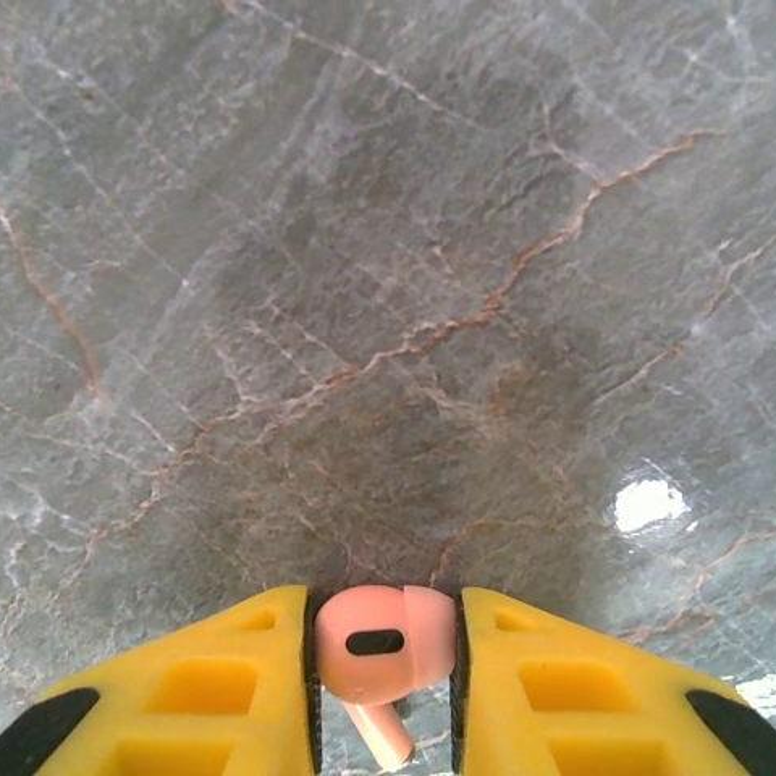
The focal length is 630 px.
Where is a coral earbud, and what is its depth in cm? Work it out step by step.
Position in the image: (380, 639)
Edges: (322, 677), (445, 677)
Size in the image = 445 − 322 = 123 px
True size ≈ 1.7 cm
Distance from the camera = focal length × true size / size in the image = 630 × 1.7 / 123 = 8.7 cm
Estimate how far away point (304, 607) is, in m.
0.083
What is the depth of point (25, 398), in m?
0.088
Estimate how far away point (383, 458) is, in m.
0.086
